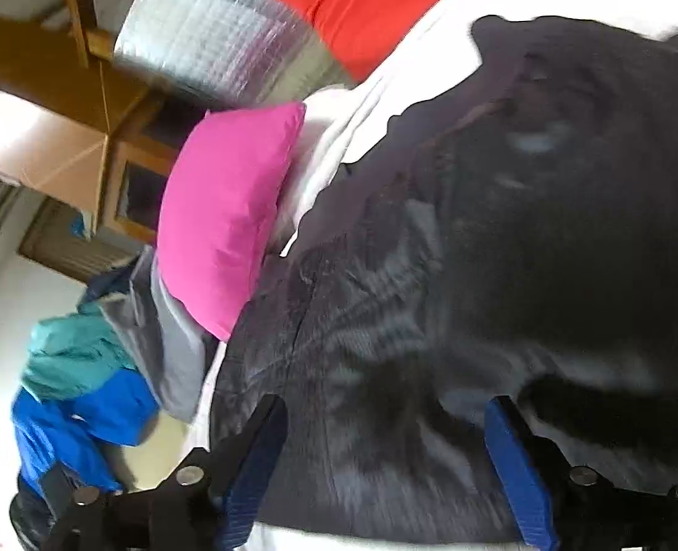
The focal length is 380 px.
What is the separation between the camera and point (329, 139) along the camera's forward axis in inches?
20.72

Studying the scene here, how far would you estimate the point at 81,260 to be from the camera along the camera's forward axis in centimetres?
392.7

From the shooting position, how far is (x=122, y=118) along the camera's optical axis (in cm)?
83.2

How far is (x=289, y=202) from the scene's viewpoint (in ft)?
1.837

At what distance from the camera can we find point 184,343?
73.3cm

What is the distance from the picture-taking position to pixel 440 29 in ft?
1.324

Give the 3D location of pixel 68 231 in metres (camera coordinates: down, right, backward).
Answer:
(-0.608, -3.475, -3.929)

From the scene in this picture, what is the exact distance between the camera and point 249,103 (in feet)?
3.208

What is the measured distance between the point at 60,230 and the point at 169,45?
438.4cm

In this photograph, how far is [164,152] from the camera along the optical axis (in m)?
0.900

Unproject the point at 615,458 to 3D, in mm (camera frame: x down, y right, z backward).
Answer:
(55, 83, -82)

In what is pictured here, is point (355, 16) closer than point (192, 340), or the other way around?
point (355, 16)

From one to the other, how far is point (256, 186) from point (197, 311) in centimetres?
24.1

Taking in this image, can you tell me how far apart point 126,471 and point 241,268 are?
0.570 metres

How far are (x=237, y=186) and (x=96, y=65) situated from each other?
35.40 inches

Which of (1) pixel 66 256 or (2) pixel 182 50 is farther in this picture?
(1) pixel 66 256

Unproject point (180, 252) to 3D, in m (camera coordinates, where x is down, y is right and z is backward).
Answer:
(-0.041, -0.270, -0.606)

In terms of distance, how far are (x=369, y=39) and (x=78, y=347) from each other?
37.41 inches

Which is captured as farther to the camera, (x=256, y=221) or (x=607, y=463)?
(x=256, y=221)

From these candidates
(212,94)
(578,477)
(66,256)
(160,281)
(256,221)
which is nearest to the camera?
(578,477)

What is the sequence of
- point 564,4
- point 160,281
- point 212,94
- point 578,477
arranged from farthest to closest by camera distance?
point 212,94, point 160,281, point 564,4, point 578,477

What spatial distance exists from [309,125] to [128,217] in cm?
81.8

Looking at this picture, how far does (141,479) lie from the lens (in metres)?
0.670
